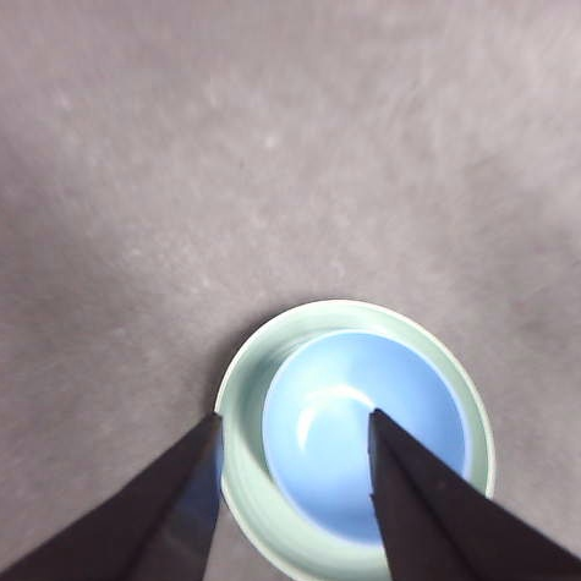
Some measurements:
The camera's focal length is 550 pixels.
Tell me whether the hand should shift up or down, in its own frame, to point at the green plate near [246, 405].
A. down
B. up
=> A.
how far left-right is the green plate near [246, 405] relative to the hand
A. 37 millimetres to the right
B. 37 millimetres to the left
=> B.
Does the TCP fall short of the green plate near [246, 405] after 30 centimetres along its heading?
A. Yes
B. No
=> B.
